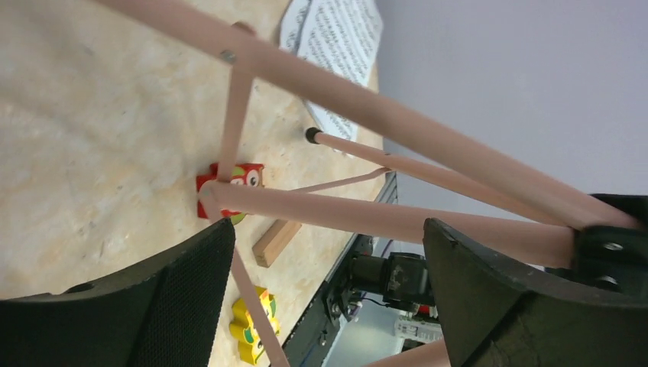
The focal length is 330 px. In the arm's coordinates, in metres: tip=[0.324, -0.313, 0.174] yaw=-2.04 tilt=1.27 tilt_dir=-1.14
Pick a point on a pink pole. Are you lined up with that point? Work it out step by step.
Pink pole: pixel (536, 242)
Spot straight below the gripper: (122, 209)
Offset right in the image ≈ 0.022 m
Offset up in the image ≈ -0.003 m
Image right, in the arm's axes = (cos(yaw), sin(yaw)) = (cos(-2.04), sin(-2.04)) = (-0.452, -0.892)
Image up, in the arm's axes = (-sin(yaw), cos(yaw)) = (0.892, -0.452)
Move = offset right × image right + offset up × image up = 0.022 × (-0.452, -0.892) + (-0.003) × (0.892, -0.452) = (-0.013, -0.018) m
Target = tip + move = (0.324, -0.313) + (-0.013, -0.018) = (0.311, -0.331) m
Length of the move = √((-0.013)² + (-0.018)²) = 0.022 m
Lined up (within 0.02 m)? 0.022 ≥ 0.02, so no
